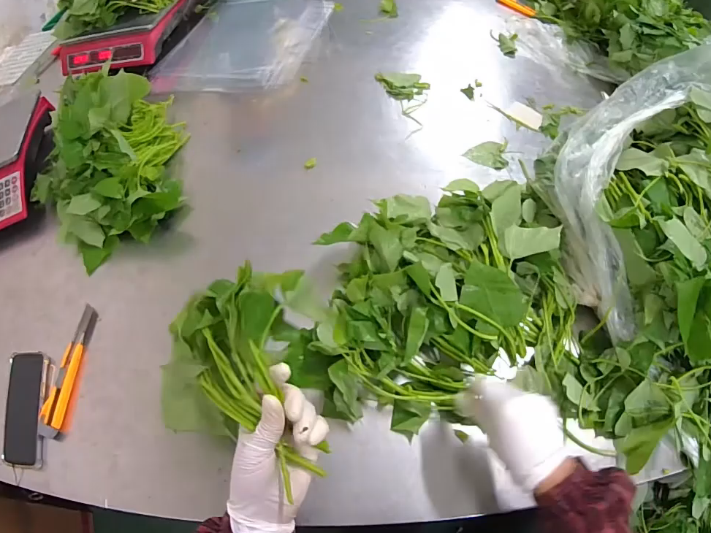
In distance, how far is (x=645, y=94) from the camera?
1.669 ft

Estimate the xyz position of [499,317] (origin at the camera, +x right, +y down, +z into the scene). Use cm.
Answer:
(17.1, 6.1, 51.4)

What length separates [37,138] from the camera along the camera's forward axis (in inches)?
29.61

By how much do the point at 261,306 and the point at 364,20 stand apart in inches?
33.82

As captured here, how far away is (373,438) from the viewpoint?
486 millimetres

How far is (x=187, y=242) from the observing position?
0.672 metres

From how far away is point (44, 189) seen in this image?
26.65 inches

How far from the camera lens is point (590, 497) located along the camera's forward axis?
0.299m

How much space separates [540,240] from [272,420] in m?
0.385

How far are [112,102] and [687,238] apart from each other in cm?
82.2

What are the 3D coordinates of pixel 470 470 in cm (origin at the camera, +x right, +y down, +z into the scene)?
(12.7, 23.6, 46.7)

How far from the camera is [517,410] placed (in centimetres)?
35.8

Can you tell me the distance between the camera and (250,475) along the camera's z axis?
1.072 ft

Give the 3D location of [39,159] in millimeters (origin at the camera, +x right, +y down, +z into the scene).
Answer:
(-682, -226, 761)

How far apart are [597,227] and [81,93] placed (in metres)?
0.762

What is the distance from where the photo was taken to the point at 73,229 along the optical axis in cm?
61.8

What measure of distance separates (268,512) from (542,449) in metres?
0.241
